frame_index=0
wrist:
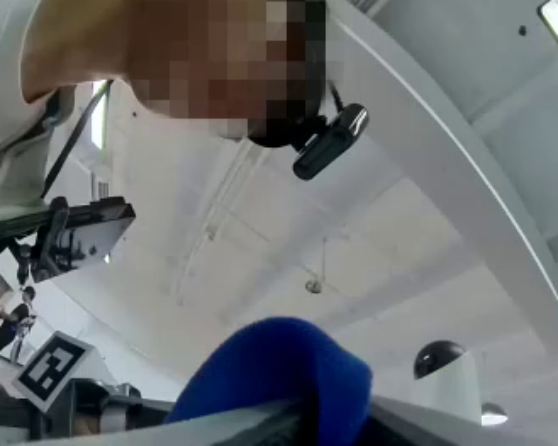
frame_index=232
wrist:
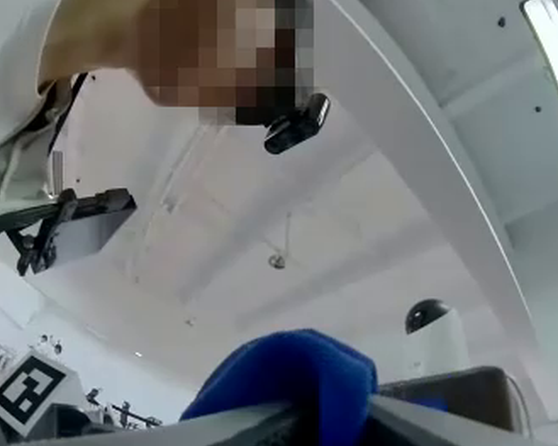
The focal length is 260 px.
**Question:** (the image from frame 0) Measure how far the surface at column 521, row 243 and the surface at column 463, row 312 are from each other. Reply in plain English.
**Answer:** Best guess: 2638 mm.

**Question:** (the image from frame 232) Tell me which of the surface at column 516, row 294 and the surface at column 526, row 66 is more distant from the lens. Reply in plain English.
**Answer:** The surface at column 526, row 66 lies farther out.

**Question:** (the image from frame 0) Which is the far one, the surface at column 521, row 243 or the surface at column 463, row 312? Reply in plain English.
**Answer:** The surface at column 463, row 312 sits farther back.

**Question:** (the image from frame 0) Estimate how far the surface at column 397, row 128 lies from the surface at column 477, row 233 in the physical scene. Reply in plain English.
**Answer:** They're about 551 mm apart.

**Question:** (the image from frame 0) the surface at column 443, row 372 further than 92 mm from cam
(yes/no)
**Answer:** yes

